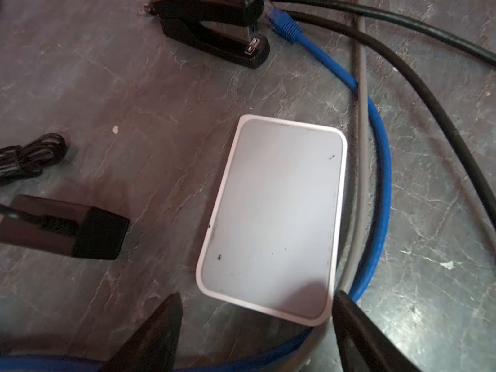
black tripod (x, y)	no black tripod in this image
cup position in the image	not in the image
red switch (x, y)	not found
